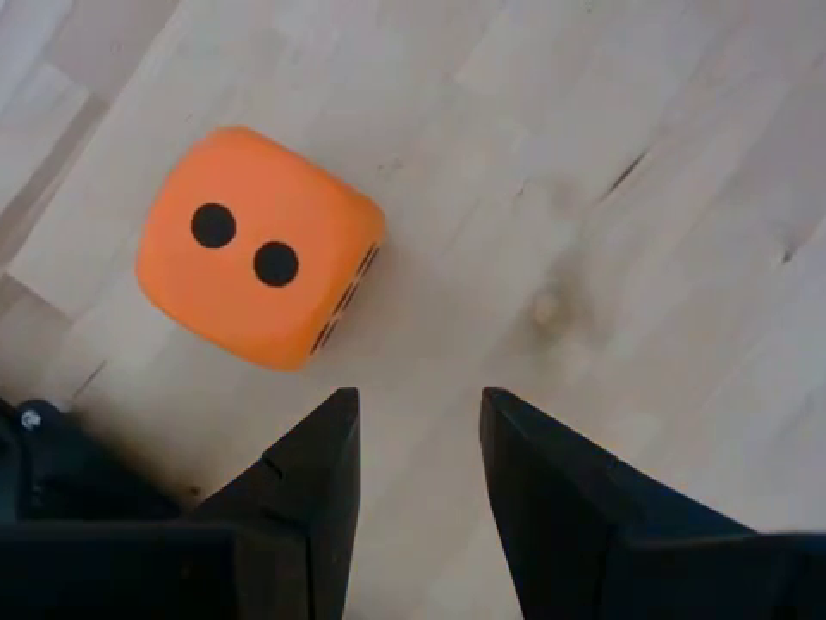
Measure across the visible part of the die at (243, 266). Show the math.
Physical size ≈ 7.5 cm
Opposite edges: (205, 336), (303, 158)
Apparent size = √((303 - 205)² + (336 - 158)²) = 203 px
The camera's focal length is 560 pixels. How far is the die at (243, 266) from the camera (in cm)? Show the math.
Distance from the camera = focal length · physical size / apparent size = 560 · 7.5 / 203 = 20.7 cm
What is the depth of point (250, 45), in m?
0.280
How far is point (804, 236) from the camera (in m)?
0.272
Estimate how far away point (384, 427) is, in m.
0.287
